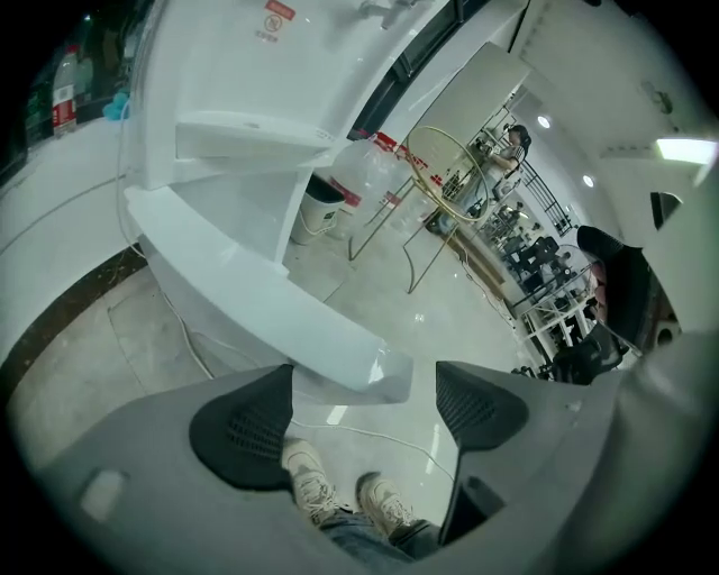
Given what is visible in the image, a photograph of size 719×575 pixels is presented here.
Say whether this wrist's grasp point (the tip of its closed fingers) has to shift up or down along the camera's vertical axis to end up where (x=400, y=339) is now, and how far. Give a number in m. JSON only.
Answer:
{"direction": "down", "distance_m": 0.175}

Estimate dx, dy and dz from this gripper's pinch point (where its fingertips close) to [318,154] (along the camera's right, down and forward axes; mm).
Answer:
(-78, -262, 118)

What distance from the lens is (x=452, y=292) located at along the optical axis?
126.8cm

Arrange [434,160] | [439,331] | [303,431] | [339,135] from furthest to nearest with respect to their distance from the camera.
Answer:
[434,160] → [439,331] → [303,431] → [339,135]

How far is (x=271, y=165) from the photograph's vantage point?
172mm

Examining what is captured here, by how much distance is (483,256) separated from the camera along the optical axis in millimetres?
2299

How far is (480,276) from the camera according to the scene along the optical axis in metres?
2.12

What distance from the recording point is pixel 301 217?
579mm

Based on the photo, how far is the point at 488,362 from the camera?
0.99 meters

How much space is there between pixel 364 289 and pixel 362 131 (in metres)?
1.51

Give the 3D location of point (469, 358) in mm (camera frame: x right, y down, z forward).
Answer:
(637, 442, 882)

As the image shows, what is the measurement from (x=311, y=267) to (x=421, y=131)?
57.85 inches

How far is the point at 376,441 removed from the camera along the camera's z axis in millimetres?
400

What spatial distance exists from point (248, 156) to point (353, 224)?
71.4 centimetres

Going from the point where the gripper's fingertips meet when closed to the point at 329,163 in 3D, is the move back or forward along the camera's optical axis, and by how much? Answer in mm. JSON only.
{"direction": "forward", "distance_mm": 174}

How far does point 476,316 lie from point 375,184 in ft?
4.33

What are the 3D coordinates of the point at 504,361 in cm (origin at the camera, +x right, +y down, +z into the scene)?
(123.8, 66.2, 115.9)

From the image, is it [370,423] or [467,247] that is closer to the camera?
[370,423]

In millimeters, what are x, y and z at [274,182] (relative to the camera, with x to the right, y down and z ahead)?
(-195, -228, 319)

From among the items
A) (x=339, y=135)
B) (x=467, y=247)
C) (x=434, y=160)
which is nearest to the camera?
(x=339, y=135)

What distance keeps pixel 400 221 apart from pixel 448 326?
0.88 m

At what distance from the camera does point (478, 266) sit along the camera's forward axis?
2114 millimetres

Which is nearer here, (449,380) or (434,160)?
(449,380)

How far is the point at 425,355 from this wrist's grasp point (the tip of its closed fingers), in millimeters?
707

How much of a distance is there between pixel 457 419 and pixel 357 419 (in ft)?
1.60

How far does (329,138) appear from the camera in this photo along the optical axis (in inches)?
9.02
